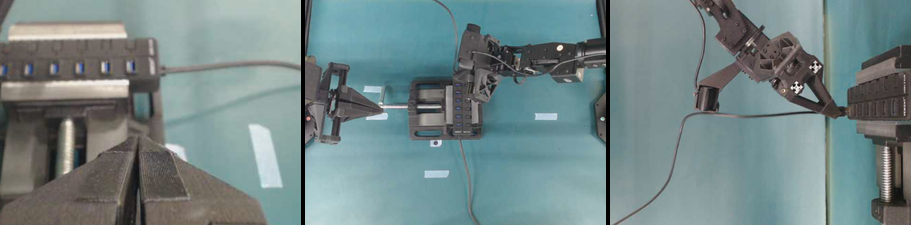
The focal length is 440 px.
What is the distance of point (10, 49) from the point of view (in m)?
0.37

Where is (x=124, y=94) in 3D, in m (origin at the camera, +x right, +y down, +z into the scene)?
(-0.020, -0.014, 0.348)

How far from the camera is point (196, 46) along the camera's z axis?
1.474 feet

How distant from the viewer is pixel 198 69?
1.261ft

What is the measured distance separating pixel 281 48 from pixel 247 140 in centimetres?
12.0

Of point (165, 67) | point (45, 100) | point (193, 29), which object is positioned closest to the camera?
point (45, 100)

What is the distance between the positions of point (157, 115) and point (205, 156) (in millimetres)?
57

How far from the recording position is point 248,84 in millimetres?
424

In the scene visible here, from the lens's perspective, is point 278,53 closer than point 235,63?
No

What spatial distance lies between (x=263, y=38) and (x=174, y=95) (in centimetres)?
12.0

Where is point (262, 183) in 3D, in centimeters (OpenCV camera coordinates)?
(9.4, 5.9, 36.7)

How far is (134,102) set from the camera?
40.8 centimetres

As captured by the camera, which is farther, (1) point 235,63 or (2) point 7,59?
(1) point 235,63

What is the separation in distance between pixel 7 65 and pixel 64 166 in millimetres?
99

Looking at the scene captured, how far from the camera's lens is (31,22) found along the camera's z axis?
38.9cm

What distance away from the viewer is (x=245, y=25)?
0.47 metres

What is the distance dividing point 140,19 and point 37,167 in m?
0.20

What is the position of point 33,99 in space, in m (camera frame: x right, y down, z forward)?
(-0.090, -0.010, 0.341)

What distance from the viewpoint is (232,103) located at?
1.348 feet

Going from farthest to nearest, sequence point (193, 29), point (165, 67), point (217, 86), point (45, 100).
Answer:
point (193, 29) > point (217, 86) > point (165, 67) > point (45, 100)

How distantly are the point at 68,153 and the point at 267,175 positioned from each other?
167mm

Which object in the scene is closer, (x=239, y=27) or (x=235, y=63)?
(x=235, y=63)

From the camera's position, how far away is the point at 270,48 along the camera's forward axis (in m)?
0.45
